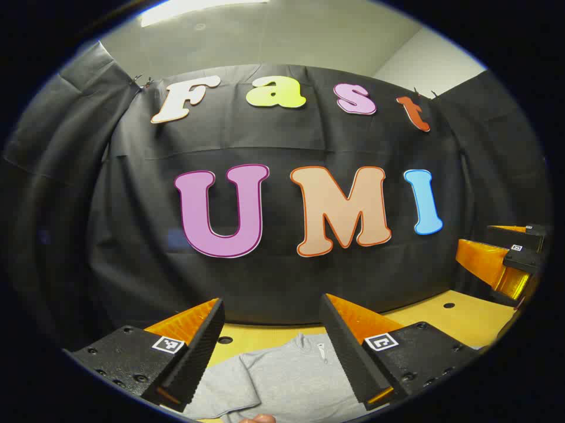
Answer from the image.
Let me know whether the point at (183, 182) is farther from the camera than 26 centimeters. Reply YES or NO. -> YES.
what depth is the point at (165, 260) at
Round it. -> Close to 53 centimeters.
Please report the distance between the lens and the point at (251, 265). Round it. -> 55 centimeters, roughly.
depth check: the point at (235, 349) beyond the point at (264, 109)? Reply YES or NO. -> NO.
